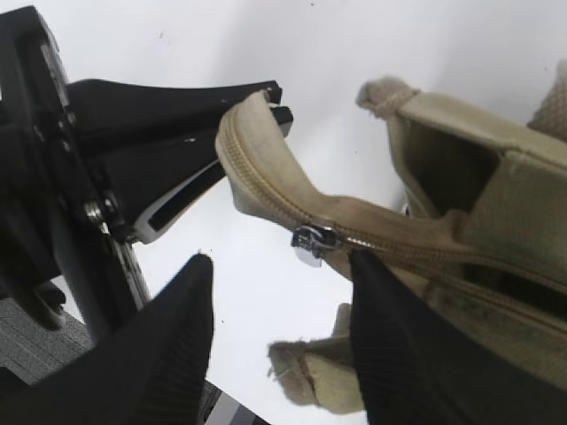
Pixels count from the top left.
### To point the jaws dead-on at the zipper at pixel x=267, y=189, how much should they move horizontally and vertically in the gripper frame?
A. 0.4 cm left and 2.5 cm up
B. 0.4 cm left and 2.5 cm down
A

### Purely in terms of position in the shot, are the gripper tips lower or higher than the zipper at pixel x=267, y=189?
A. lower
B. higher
A

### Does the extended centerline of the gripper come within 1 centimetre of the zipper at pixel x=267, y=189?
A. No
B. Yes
A

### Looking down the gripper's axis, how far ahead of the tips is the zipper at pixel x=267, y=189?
1 centimetre

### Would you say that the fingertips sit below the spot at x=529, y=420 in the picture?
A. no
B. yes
A

